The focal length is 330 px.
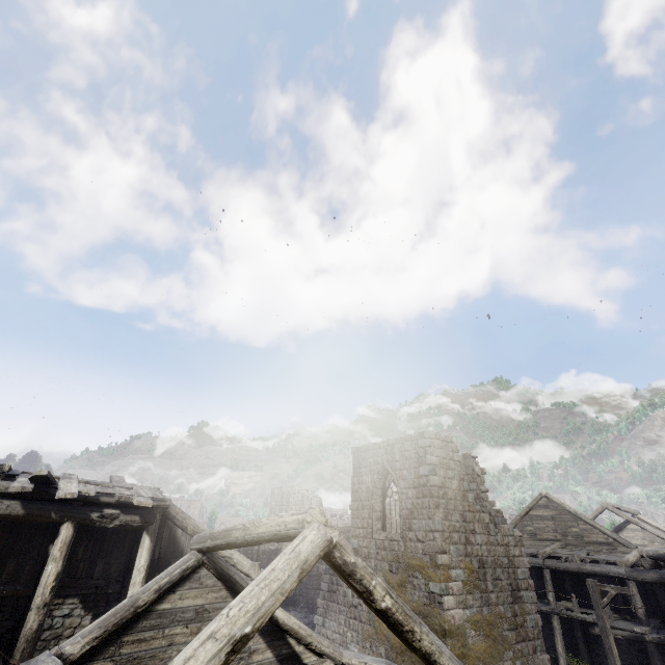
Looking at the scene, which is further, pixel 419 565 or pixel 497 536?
pixel 497 536

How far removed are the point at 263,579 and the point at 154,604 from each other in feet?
15.8

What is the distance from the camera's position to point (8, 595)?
988cm

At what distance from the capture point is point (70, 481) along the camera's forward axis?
34.3ft

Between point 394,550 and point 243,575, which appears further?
point 394,550

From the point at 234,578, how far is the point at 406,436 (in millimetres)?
10357

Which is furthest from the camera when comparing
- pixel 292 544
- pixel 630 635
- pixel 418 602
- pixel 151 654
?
pixel 630 635

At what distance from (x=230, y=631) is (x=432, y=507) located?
1235 centimetres

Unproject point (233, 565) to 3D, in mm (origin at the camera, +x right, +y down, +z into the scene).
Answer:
(-4111, 9663, 13773)

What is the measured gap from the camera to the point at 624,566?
17.6 m

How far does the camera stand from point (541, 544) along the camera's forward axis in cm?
2252

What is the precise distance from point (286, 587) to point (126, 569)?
11.3 metres

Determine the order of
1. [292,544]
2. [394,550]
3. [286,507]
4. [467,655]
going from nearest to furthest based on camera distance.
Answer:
[292,544] → [467,655] → [394,550] → [286,507]

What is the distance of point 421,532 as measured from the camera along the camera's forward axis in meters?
14.1

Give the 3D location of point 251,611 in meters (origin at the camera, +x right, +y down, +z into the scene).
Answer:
(-0.93, 3.22, 3.84)

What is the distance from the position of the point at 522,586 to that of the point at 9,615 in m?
18.9

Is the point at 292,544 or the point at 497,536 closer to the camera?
the point at 292,544

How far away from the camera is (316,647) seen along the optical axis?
28.5ft

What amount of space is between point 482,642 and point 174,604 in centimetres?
1205

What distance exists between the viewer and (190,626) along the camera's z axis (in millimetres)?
7258

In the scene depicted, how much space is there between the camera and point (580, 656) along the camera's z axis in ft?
61.9

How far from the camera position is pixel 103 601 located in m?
11.1

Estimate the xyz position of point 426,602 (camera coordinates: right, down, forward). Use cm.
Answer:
(365, 1046, 1290)
